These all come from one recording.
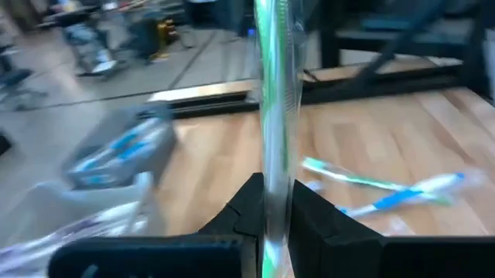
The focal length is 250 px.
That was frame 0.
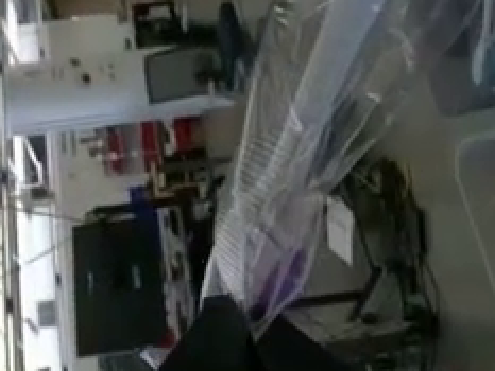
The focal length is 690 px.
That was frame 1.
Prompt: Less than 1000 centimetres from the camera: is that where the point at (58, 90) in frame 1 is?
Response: Yep

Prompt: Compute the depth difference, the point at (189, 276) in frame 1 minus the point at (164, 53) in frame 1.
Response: Roughly -133.2 centimetres.

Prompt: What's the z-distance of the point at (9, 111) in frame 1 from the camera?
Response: Around 480.5 centimetres.

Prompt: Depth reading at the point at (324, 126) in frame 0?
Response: The depth is 47.4 centimetres.

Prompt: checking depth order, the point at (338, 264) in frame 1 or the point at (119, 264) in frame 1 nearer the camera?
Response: Going with the point at (119, 264) in frame 1.

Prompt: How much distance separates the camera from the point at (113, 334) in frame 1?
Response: 308.2 centimetres.

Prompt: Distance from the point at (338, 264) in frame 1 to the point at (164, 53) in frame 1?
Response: Straight line: 188.0 centimetres.

